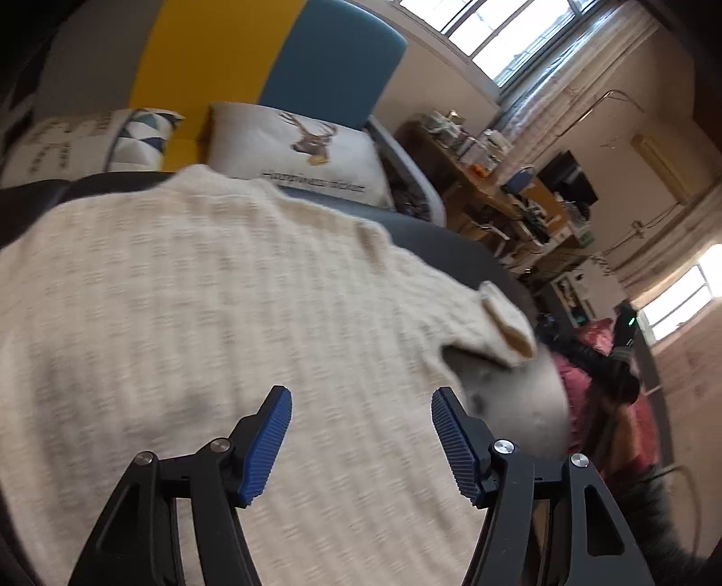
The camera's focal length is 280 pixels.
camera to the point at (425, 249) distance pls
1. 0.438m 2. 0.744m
1
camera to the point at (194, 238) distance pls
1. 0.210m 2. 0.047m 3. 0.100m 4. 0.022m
1
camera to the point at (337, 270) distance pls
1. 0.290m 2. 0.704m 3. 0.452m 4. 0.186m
1
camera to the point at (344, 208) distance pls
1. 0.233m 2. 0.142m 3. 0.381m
3
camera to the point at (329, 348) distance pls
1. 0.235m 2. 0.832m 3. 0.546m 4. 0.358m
1
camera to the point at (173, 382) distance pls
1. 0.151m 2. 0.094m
1
